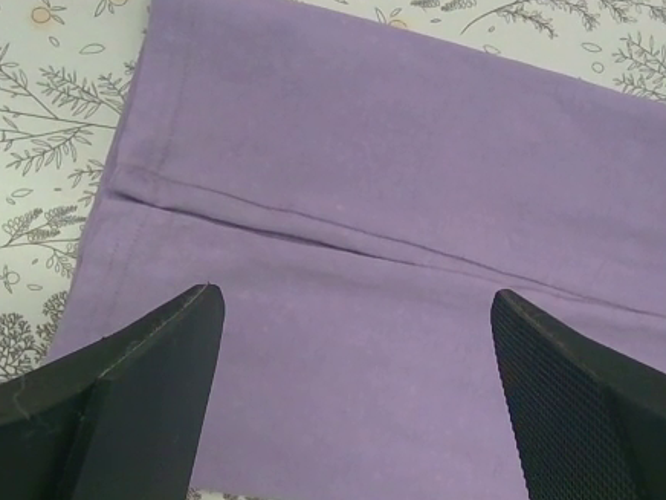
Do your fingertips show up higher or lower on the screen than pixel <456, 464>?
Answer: higher
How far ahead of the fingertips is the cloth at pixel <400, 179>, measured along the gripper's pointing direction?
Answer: 0.128 meters
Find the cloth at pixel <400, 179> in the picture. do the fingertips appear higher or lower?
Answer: lower
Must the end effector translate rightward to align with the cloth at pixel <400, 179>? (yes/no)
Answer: yes
